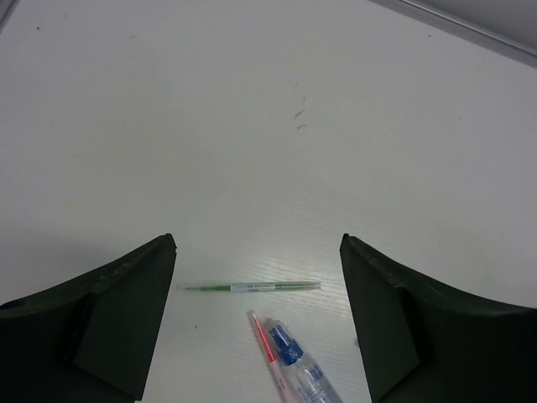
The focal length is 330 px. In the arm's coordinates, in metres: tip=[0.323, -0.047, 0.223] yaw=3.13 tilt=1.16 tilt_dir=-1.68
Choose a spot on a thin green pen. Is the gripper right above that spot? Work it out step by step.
Thin green pen: at (251, 287)
Where the gripper would land: (221, 273)
Gap right in the image ≈ 0.032 m
Gap up in the image ≈ -0.014 m
Image right, in the arm's axes = (cos(yaw), sin(yaw)) = (cos(3.13), sin(3.13)) = (-1.000, 0.012)
Image up, in the arm's axes = (-sin(yaw), cos(yaw)) = (-0.012, -1.000)
Move = gap right × image right + gap up × image up = 0.032 × (-1.000, 0.012) + (-0.014) × (-0.012, -1.000) = (-0.032, 0.014) m
New position = tip + move = (0.323, -0.047) + (-0.032, 0.014) = (0.291, -0.033) m
Distance to move = √((-0.032)² + 0.014²) = 0.035 m
Lined up (within 0.02 m)? 0.035 ≥ 0.02, so no
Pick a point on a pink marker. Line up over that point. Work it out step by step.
Pink marker: at (263, 342)
Where the gripper would land: (221, 273)
Gap right in the image ≈ 0.046 m
Gap up in the image ≈ -0.068 m
Image right, in the arm's axes = (cos(yaw), sin(yaw)) = (cos(3.13), sin(3.13)) = (-1.000, 0.012)
Image up, in the arm's axes = (-sin(yaw), cos(yaw)) = (-0.012, -1.000)
Move = gap right × image right + gap up × image up = 0.046 × (-1.000, 0.012) + (-0.068) × (-0.012, -1.000) = (-0.045, 0.069) m
New position = tip + move = (0.323, -0.047) + (-0.045, 0.069) = (0.278, 0.022) m
Distance to move = √((-0.045)² + 0.069²) = 0.082 m
Lined up before the move (within 0.02 m)? 0.082 ≥ 0.02, so no
